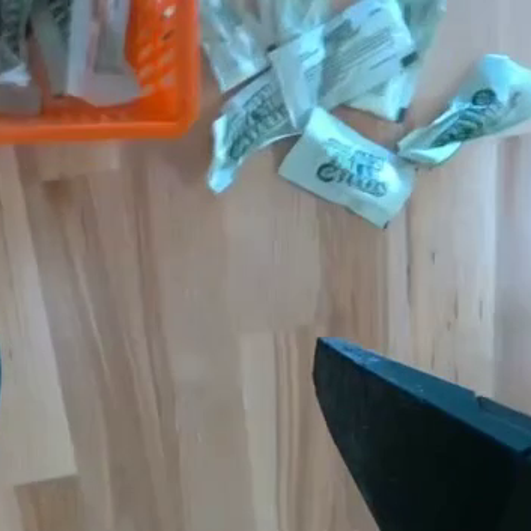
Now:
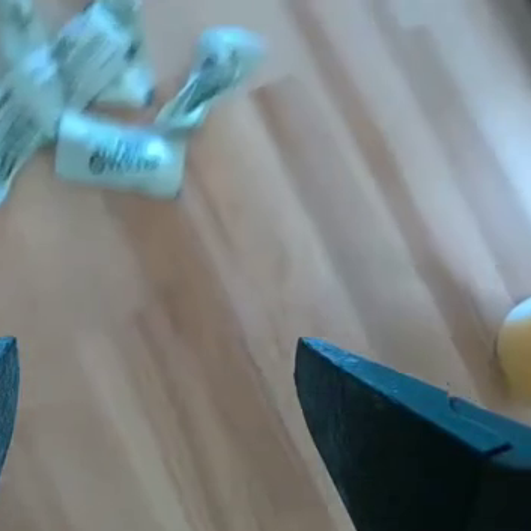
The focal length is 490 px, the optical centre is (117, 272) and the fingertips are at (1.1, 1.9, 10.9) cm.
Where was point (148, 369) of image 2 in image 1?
[292, 378]
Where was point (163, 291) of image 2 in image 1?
[333, 312]
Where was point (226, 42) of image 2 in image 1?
[511, 83]
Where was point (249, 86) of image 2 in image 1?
[508, 132]
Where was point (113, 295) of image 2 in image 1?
[288, 303]
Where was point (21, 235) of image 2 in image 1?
[228, 222]
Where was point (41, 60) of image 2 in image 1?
[313, 41]
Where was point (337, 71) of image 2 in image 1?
out of view
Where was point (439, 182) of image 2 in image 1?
out of view
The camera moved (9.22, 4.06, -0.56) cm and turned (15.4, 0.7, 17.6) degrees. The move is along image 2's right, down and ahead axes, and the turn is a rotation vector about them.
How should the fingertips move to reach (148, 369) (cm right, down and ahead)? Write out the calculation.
Same point in image 1: (292, 378)
Lens distortion: small
Without the rotation = (292, 378) rotated by (-15.4, -0.7, -17.6) degrees = (347, 460)
Parallax in x = 347 - 148 = 199 px
Pixels from centre = 347 - 117 = 230 px
Depth = (focal length · move right - pixels from centre · move ahead) / parallax = (490 · 9.22 - 230 · (-0.56)) / 199 = (4517.8 - (-128.8)) / 199 = 4646.6 / 199 = 23.3 cm
Right of the camera = (x - centre x) · depth / focal length = (148 - 117) · 23.3 / 490 = 1.5 cm
Down from the camera = (y - centre y) · depth / focal length = (369 - 272) · 23.3 / 490 = 4.6 cm
From the fingertips = (right, down, depth) - fingertips = (1.5, 4.6, 23.3) - (1.1, 1.9, 10.9) = (0.4, 2.7, 12.4) cm
Would closing now pinch that exact spot? no
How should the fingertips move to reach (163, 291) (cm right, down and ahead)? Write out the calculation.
Same point in image 1: (333, 312)
Lens distortion: small
Without the rotation = (333, 312) rotated by (-15.4, -0.7, -17.6) degrees = (357, 377)
Parallax in x = 357 - 163 = 194 px
Pixels from centre = 357 - 117 = 240 px
Depth = (focal length · move right - pixels from centre · move ahead) / parallax = (490 · 9.22 - 240 · (-0.56)) / 194 = (4517.8 - (-134.4)) / 194 = 4652.2 / 194 = 24.0 cm
Right of the camera = (x - centre x) · depth / focal length = (163 - 117) · 24.0 / 490 = 2.3 cm
Down from the camera = (y - centre y) · depth / focal length = (291 - 272) · 24.0 / 490 = 0.9 cm
From the fingertips = (right, down, depth) - fingertips = (2.3, 0.9, 24.0) - (1.1, 1.9, 10.9) = (1.2, -1.0, 13.1) cm
Would closing now pinch that exact spot? no
